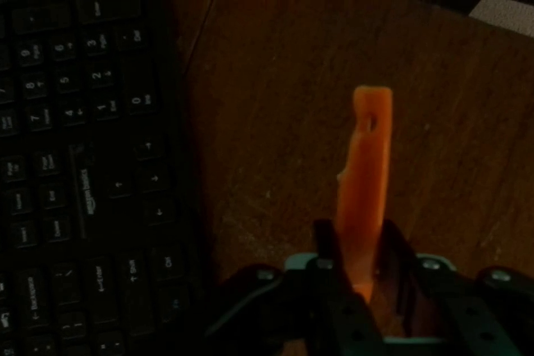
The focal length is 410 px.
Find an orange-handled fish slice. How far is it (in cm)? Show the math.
Position in the image: (365, 174)
Edge pixels: (338, 190), (386, 195)
Size in pixels = √((386 - 338)² + (195 - 190)²) = 48 px
Actual size ≈ 1.8 cm
Depth = focal length × actual size / size in pixels = 410 × 1.8 / 48 = 15.4 cm
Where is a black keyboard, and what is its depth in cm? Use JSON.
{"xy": [75, 155], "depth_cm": 23.8}
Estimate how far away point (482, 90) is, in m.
0.241
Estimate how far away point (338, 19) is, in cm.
24.8
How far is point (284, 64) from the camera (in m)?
0.249
